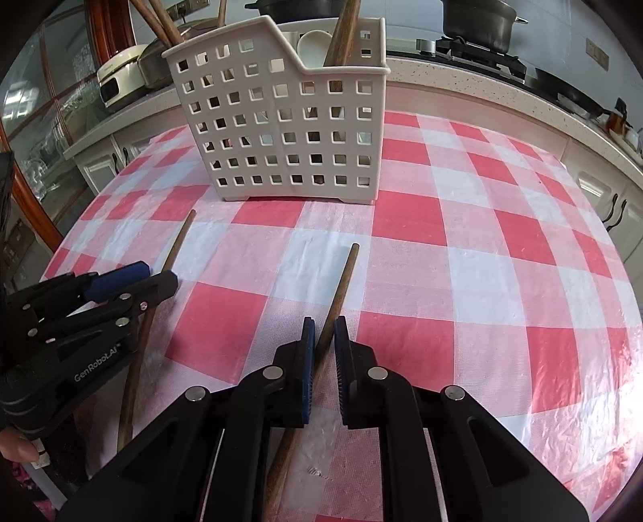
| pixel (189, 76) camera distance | 11.3 cm. |
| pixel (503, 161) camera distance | 24.1 cm. |
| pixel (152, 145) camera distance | 38.3 cm. |
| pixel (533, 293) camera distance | 13.0 cm. |
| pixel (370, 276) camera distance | 15.1 cm. |
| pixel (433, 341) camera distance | 12.2 cm. |
